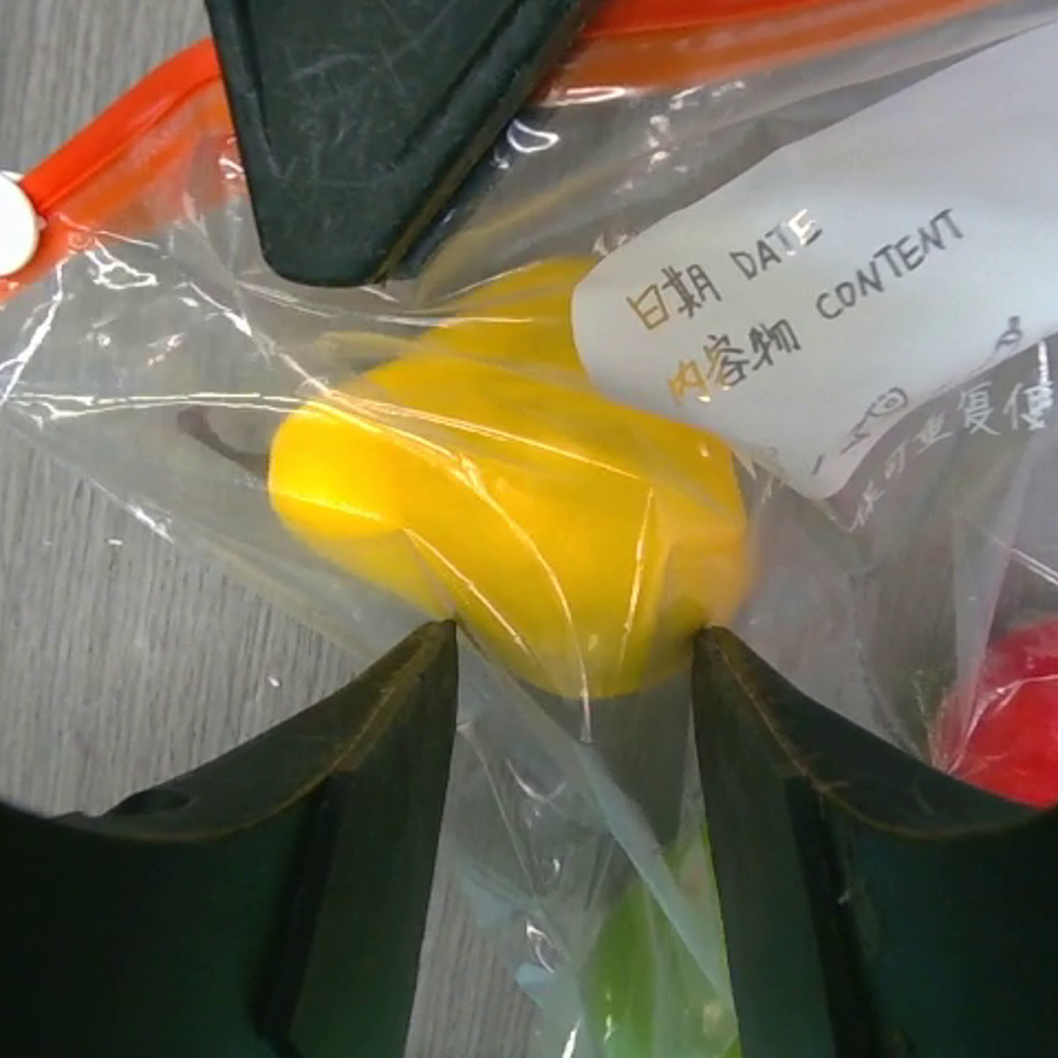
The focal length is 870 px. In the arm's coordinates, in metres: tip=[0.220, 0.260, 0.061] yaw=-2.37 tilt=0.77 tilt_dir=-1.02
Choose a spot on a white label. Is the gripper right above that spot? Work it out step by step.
White label: pixel (997, 208)
Going straight down, the gripper lands at: (572, 642)
Gap right in the picture ~ 0.062 m
Gap up in the picture ~ 0.069 m
Picture right, in the arm's axes = (cos(yaw), sin(yaw)) = (cos(-2.37), sin(-2.37)) = (-0.717, -0.697)
Picture up, in the arm's axes = (-sin(yaw), cos(yaw)) = (0.697, -0.717)
Move = gap right * picture right + gap up * picture up = 0.062 * (-0.717, -0.697) + 0.069 * (0.697, -0.717) = (0.004, -0.093) m
Goal = tip + move = (0.220, 0.260) + (0.004, -0.093) = (0.224, 0.167) m
Distance to move = sqrt(0.004**2 + (-0.093)**2) = 0.093 m
Lined up (within 0.02 m)? 0.093 >= 0.02, so no
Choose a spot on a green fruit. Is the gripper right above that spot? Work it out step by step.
Green fruit: pixel (644, 1015)
Going straight down, the gripper lands at: (572, 642)
Gap right in the picture ~ 0.023 m
Gap up in the picture ~ -0.099 m
Picture right, in the arm's axes = (cos(yaw), sin(yaw)) = (cos(-2.37), sin(-2.37)) = (-0.717, -0.697)
Picture up, in the arm's axes = (-sin(yaw), cos(yaw)) = (0.697, -0.717)
Move = gap right * picture right + gap up * picture up = 0.023 * (-0.717, -0.697) + (-0.099) * (0.697, -0.717) = (-0.085, 0.055) m
Goal = tip + move = (0.220, 0.260) + (-0.085, 0.055) = (0.135, 0.315) m
Distance to move = sqrt((-0.085)**2 + 0.055**2) = 0.101 m
Lined up (within 0.02 m)? 0.101 >= 0.02, so no
